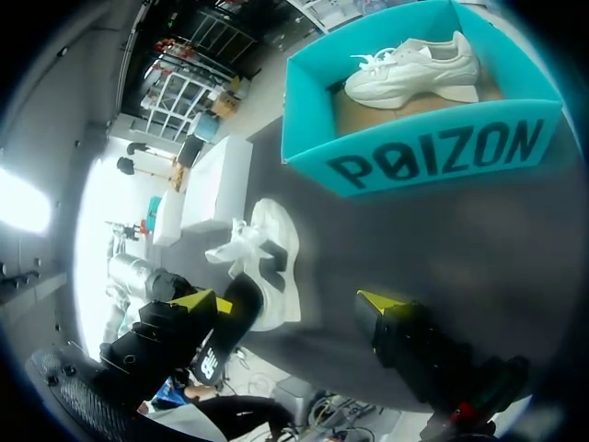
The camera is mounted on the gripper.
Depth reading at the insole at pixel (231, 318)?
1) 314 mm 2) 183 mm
1)

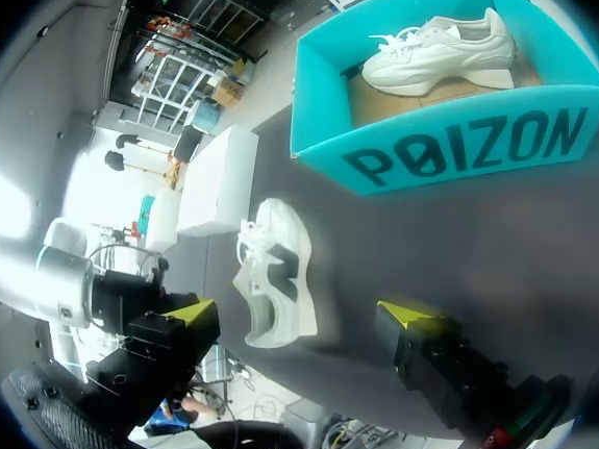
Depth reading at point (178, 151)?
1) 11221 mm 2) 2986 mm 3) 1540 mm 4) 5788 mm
3)

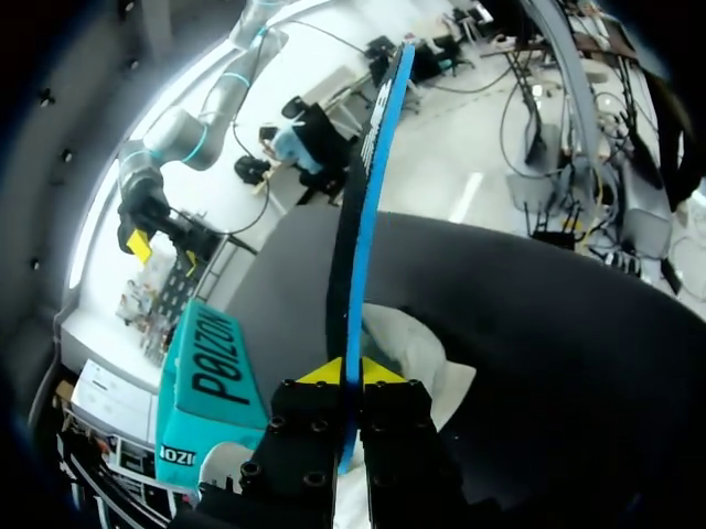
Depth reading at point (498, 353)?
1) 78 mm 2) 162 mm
2)

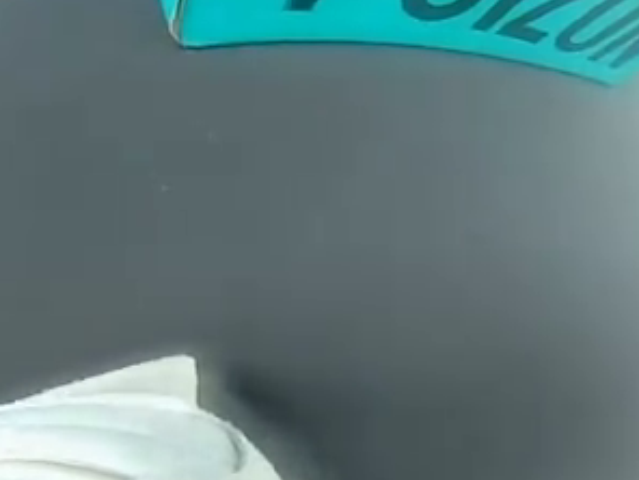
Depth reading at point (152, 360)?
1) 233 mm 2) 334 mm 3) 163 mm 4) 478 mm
3)

